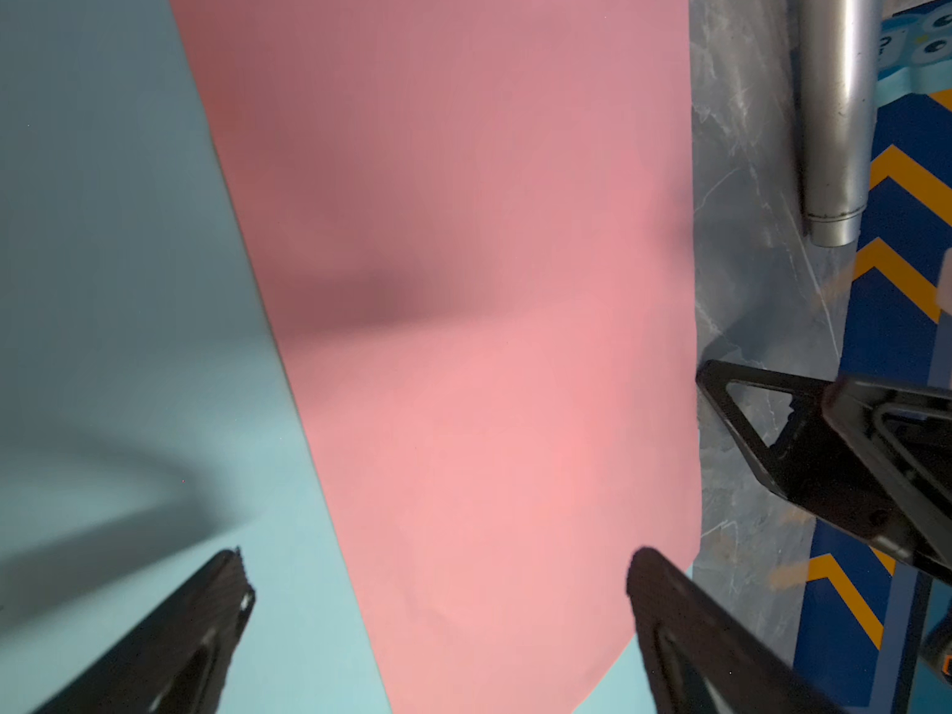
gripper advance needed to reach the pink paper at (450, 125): 78 millimetres
